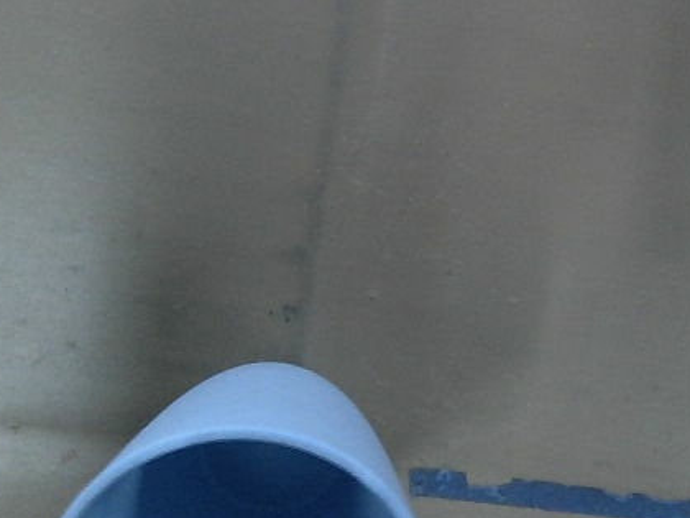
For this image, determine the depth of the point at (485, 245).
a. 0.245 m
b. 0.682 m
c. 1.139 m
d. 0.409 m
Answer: a
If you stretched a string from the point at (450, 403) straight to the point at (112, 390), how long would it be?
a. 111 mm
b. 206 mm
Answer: a
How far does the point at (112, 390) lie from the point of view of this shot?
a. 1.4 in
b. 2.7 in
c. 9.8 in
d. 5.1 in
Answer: c
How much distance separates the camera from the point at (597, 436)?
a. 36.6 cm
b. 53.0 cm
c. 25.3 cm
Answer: c
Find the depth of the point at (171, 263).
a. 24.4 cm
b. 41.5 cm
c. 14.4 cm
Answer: a
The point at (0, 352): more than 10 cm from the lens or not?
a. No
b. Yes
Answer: b
